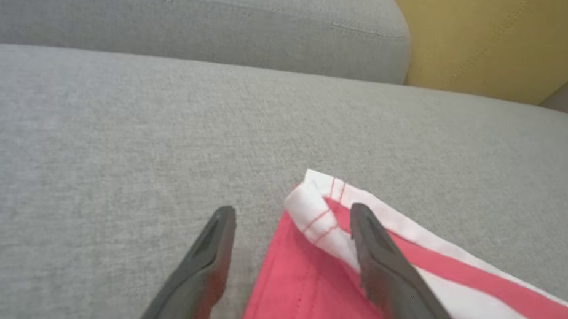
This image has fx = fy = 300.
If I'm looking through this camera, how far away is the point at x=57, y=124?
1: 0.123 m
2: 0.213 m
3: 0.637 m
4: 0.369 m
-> 1
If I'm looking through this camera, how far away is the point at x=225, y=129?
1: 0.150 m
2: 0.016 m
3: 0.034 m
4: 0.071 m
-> 1
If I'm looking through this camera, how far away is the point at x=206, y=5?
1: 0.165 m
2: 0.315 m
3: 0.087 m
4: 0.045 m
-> 2
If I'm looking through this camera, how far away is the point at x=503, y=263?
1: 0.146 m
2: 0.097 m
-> 1
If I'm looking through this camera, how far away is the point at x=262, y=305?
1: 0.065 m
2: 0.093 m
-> 2
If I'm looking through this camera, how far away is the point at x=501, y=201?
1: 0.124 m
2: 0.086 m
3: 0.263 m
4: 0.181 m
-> 4
